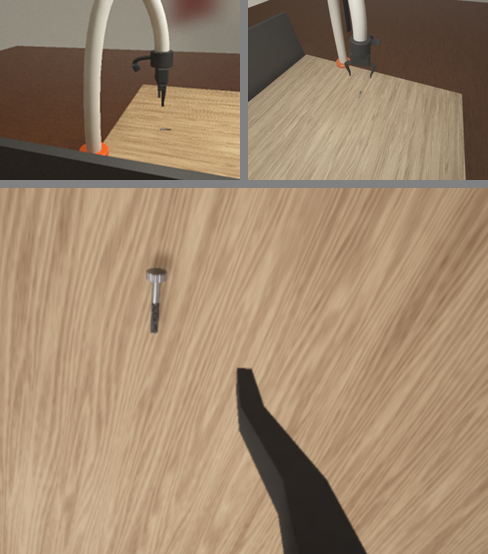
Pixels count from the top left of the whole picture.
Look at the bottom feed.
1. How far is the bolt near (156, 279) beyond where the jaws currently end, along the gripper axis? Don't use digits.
ten centimetres
